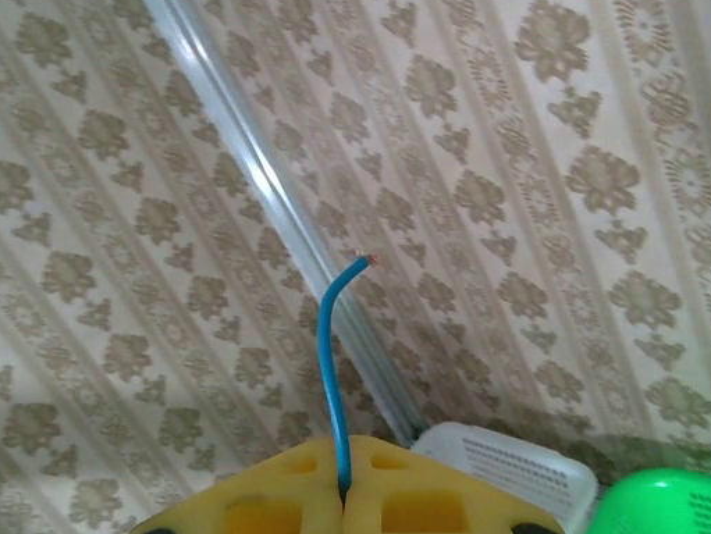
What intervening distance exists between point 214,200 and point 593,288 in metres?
0.537

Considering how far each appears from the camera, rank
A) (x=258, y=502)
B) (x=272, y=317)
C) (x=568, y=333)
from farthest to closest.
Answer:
(x=272, y=317)
(x=568, y=333)
(x=258, y=502)

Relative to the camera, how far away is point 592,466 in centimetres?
75.8

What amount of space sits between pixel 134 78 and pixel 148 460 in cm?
53.9

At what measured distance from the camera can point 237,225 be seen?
0.840 metres

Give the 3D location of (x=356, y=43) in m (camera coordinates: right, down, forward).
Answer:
(0.001, -0.249, 0.600)

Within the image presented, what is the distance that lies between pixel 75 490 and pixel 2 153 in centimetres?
44.2

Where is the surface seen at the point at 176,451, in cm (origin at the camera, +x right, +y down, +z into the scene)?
(-26.1, 26.8, 78.1)

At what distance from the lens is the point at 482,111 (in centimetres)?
54.5

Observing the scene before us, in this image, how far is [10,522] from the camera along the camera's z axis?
65.3 cm

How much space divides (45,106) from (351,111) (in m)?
0.394

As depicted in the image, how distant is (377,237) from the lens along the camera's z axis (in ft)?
2.578

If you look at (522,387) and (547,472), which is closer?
(547,472)

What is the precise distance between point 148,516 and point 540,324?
0.595 metres

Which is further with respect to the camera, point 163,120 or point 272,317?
point 272,317

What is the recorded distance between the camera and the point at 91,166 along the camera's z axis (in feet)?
2.331

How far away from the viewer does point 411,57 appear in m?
0.564

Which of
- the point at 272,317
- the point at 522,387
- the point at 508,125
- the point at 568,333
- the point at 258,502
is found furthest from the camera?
the point at 272,317

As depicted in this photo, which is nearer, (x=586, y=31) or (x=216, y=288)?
(x=586, y=31)

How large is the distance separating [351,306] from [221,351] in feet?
0.760

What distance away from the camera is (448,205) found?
0.654 m

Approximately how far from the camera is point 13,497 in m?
0.655

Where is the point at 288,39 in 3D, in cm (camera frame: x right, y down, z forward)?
(-8.3, -28.3, 66.8)
